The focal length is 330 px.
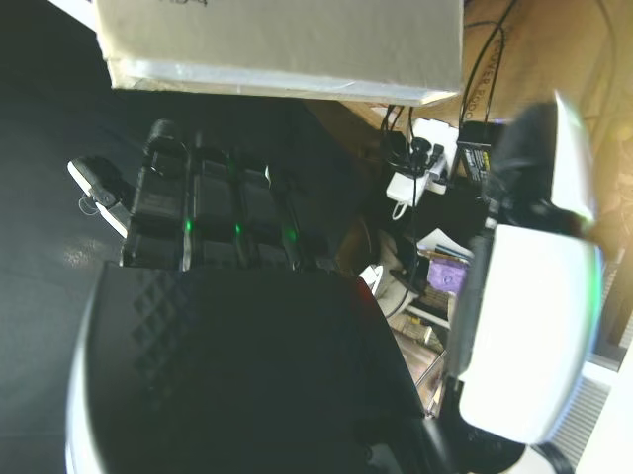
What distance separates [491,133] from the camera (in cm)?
53.6

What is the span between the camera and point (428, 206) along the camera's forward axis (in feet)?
2.657

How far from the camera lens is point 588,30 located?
0.463 metres

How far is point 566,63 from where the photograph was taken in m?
0.472

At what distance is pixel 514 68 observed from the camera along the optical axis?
51.4 cm

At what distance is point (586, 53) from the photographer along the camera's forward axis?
46.2cm

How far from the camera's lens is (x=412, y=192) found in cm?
76.2

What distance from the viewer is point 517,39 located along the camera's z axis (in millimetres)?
517

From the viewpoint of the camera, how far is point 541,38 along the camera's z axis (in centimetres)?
49.6
